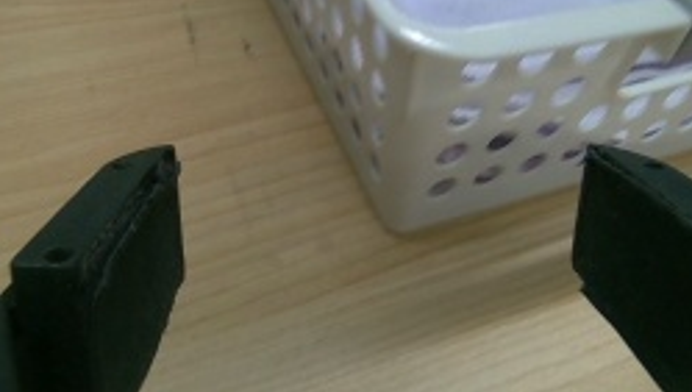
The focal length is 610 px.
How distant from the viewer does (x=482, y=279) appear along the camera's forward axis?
184mm

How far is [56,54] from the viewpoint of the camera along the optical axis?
0.778ft

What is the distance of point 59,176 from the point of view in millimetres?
199

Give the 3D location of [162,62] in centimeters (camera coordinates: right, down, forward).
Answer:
(-7.4, -5.4, 23.6)

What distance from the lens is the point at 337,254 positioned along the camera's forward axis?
186 mm

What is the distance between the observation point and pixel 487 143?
0.527 ft

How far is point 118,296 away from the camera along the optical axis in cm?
7.4

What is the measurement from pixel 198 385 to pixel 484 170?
0.097m

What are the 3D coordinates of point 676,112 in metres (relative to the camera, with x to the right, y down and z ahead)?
(0.101, -0.026, 0.186)

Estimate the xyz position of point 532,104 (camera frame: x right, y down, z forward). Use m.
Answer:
(0.047, -0.023, 0.152)

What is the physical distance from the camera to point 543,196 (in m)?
0.204

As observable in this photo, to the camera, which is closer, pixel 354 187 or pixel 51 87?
pixel 354 187

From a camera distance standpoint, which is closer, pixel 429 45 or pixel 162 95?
pixel 429 45

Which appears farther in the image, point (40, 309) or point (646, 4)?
point (646, 4)

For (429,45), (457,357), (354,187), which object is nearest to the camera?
(429,45)

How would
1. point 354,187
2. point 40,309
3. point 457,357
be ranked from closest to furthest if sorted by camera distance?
1. point 40,309
2. point 457,357
3. point 354,187

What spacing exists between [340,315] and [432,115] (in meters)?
0.065

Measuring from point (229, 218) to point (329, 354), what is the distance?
5.5cm

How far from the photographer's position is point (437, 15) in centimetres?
20.4

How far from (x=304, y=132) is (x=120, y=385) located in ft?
0.489

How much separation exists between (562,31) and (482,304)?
0.276ft

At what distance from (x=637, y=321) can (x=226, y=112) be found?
164 mm

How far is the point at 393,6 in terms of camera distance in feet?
0.413
